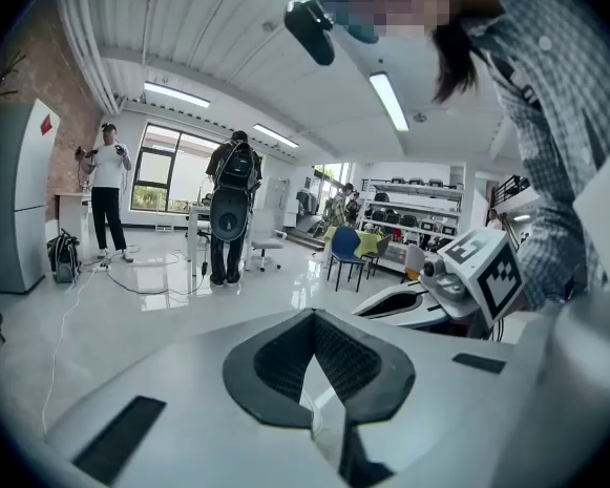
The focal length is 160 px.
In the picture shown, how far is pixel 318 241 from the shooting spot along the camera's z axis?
14.560 feet

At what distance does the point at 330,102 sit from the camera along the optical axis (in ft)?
6.824

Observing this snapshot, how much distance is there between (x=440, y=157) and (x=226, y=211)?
163.29 inches

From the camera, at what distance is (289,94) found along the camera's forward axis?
6.696ft

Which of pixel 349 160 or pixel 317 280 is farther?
pixel 349 160

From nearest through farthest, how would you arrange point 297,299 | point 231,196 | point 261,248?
point 231,196
point 297,299
point 261,248

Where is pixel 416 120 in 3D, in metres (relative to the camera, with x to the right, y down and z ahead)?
(1.541, -1.710, 1.554)

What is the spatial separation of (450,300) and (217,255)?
169.2cm

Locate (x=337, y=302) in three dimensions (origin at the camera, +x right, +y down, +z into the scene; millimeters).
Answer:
(369, 678, 1750)

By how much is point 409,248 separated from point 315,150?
3.821 meters

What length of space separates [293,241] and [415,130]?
4.056m

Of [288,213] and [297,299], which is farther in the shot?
[288,213]

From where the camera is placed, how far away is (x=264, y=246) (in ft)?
7.078

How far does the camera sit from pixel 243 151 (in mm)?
1246

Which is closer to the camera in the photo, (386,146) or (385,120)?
(385,120)

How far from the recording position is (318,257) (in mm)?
3535

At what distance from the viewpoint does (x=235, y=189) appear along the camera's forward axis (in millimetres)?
1317

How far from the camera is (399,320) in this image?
0.134 metres

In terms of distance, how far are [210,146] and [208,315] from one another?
4.519m

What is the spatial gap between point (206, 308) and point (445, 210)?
3.831m

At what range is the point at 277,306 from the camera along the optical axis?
58.49 inches

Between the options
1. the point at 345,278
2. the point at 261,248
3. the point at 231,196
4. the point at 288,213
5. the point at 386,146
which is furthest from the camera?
the point at 288,213

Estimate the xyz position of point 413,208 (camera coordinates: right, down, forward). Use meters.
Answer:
(2.163, -0.699, 2.754)
